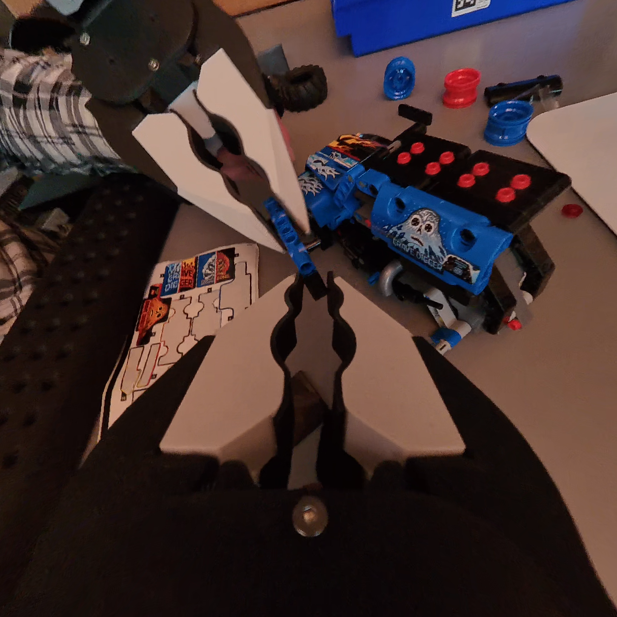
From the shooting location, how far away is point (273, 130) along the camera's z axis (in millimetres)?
154

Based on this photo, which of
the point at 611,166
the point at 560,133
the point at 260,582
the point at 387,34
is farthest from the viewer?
the point at 387,34

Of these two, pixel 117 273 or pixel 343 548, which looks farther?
pixel 117 273

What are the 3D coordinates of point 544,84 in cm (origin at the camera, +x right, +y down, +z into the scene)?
(20.3, -19.3, 25.7)

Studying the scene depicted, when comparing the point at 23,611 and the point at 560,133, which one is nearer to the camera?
the point at 23,611

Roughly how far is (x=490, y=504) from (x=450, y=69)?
1.350 ft

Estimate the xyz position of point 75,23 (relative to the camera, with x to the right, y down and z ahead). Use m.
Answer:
(-0.123, -0.150, 0.161)

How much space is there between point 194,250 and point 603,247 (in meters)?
0.292

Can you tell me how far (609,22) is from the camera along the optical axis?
0.982 ft

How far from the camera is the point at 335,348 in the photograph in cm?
11.3

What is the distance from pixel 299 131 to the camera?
0.325m

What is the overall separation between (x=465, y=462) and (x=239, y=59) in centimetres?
19.5

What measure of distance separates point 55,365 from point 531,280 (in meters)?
0.286

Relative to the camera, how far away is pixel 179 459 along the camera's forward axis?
0.062 m

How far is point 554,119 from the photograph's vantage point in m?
0.244

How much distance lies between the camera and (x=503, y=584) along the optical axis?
0.042m

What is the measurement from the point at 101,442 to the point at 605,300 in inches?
9.26

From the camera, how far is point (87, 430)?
0.198 meters

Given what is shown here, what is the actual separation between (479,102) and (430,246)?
261 mm

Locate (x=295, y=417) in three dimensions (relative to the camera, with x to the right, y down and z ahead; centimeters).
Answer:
(-0.7, 6.1, 17.1)

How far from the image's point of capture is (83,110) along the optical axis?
0.884ft

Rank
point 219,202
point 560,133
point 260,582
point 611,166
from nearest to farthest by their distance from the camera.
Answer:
1. point 260,582
2. point 219,202
3. point 611,166
4. point 560,133

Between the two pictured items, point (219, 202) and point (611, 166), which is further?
point (611, 166)
